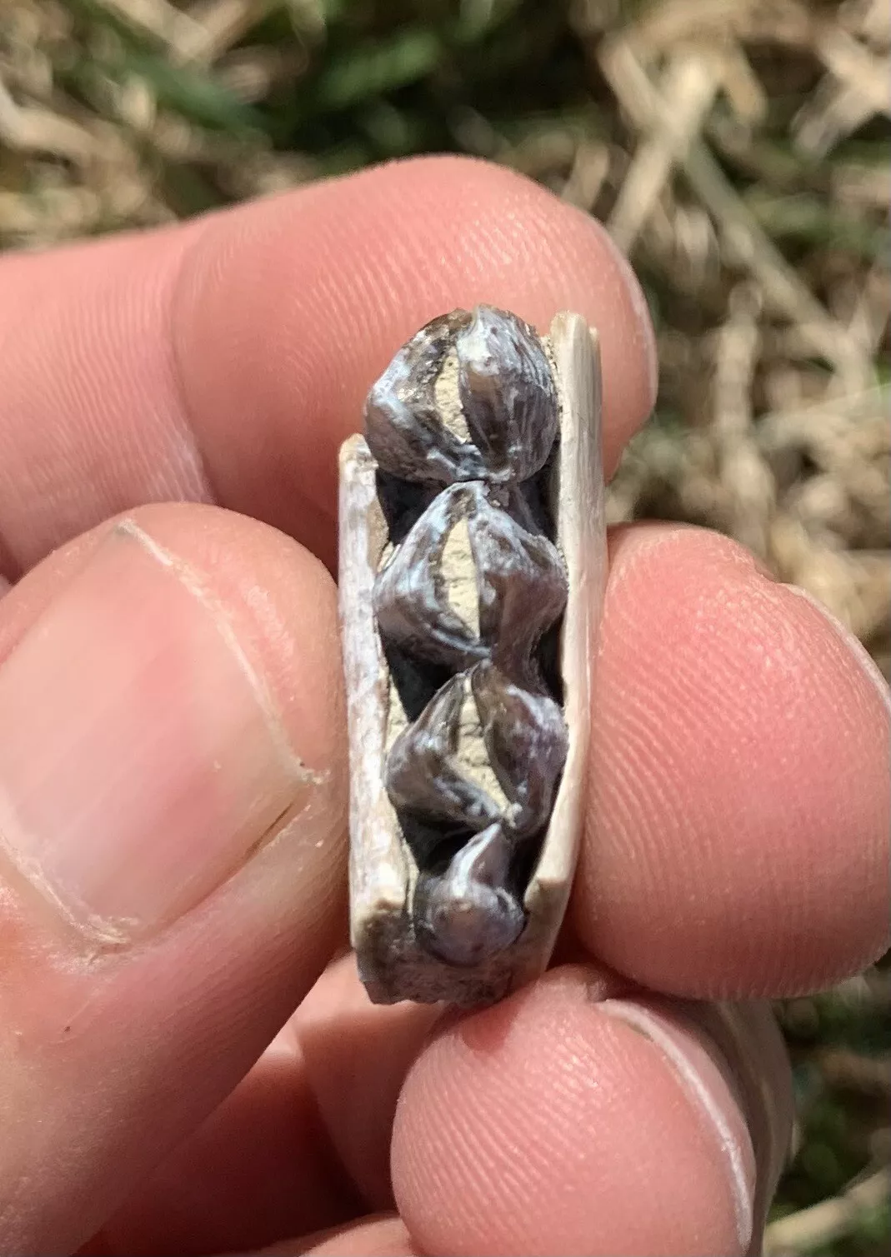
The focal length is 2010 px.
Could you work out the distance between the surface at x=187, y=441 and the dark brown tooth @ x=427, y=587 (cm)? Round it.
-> 4 centimetres
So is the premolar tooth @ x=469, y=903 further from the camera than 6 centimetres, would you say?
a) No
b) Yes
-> b
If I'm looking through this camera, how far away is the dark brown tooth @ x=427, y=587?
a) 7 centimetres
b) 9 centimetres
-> b
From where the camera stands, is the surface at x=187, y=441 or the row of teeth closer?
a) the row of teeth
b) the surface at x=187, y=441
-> a
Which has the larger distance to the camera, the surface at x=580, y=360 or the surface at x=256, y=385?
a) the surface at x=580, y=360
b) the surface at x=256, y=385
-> b
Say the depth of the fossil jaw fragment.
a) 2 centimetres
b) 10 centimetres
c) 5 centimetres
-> b
